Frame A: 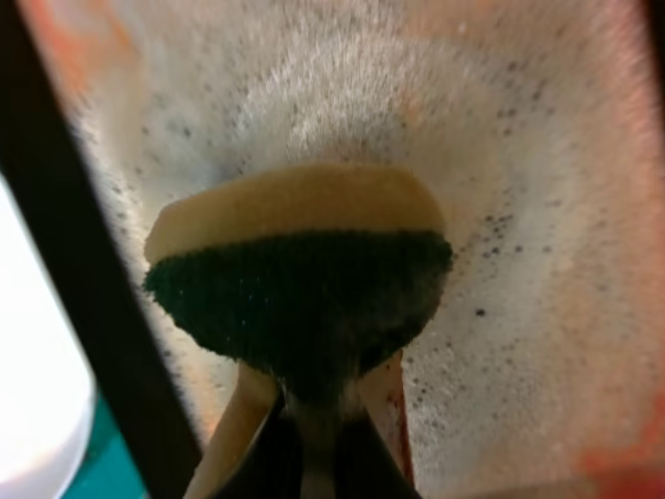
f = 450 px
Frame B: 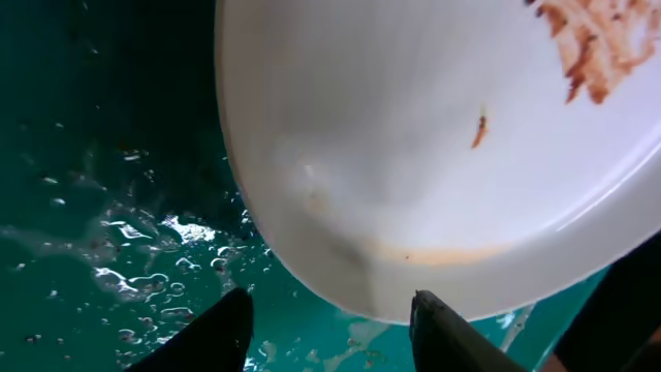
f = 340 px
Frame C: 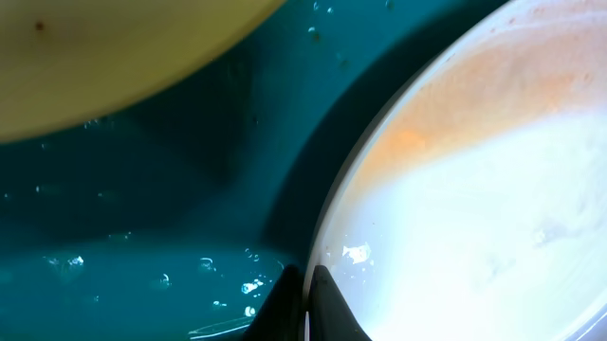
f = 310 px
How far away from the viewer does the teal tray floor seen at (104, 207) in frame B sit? 9.5cm
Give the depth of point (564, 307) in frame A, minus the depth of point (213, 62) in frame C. 7.6cm
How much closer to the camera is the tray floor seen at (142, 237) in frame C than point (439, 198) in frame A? 5.6cm
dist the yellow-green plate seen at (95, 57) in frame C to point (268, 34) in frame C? 3.8cm
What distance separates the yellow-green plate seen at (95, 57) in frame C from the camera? 6.3cm
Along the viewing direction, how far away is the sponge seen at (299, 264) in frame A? 7.3cm
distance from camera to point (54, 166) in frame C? 7.4cm
